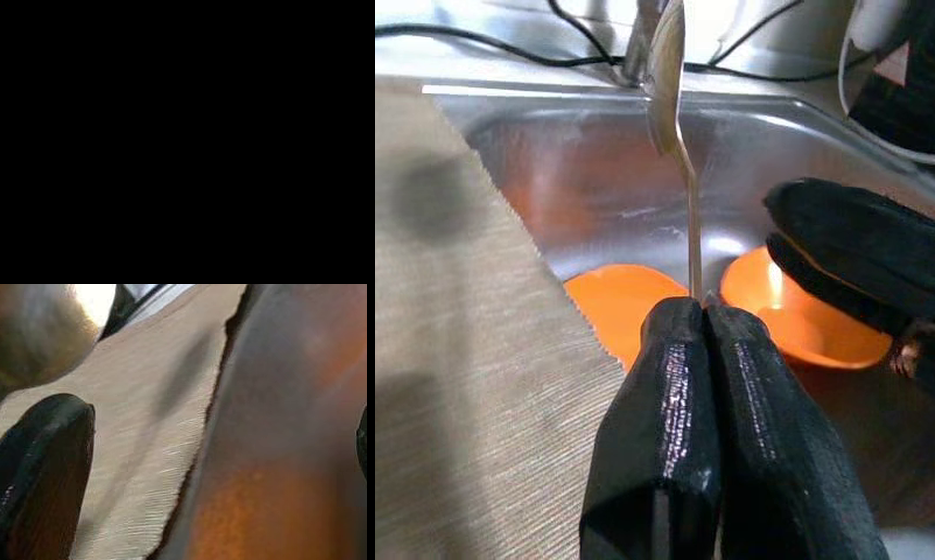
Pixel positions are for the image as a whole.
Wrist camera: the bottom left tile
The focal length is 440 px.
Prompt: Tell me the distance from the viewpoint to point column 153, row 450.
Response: About 0.224 m

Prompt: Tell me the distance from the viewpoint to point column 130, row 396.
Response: About 0.302 m

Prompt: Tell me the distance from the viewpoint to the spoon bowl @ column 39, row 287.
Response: About 0.139 m

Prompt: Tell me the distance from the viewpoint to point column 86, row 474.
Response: About 0.098 m

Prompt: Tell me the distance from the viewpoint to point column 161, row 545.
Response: About 0.177 m

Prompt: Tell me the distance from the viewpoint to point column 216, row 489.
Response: About 0.206 m

